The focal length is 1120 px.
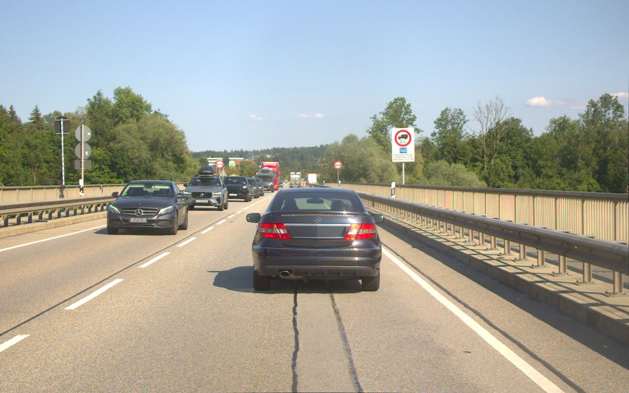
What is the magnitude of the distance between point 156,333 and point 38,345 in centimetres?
123

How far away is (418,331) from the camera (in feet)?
36.2

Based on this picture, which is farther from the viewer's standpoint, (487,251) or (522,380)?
(487,251)

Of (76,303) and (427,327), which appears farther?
(76,303)

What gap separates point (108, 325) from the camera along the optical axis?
11404mm

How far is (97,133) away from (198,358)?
31729 mm

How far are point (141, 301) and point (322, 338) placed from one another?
354cm

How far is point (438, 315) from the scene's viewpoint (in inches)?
489

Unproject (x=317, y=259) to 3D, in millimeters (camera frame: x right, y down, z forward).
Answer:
(65, 806, 13629)

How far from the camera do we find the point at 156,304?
13.2 metres

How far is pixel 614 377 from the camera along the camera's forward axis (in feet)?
28.5

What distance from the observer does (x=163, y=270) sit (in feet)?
58.6

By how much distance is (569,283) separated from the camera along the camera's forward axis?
14227 mm

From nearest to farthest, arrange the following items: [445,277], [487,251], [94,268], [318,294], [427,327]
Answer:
[427,327]
[318,294]
[445,277]
[94,268]
[487,251]

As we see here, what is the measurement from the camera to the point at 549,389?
818cm

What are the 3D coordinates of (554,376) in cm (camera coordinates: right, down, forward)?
(187, 141, 866)

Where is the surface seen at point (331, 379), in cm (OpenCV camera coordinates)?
(14, 141, 852)

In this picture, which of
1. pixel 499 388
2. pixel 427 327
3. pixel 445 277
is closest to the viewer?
pixel 499 388

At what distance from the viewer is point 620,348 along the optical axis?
1008 cm

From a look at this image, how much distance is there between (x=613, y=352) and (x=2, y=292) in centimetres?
796

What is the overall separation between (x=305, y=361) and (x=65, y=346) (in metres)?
2.30

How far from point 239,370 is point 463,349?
2.15 m

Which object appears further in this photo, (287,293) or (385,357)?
(287,293)
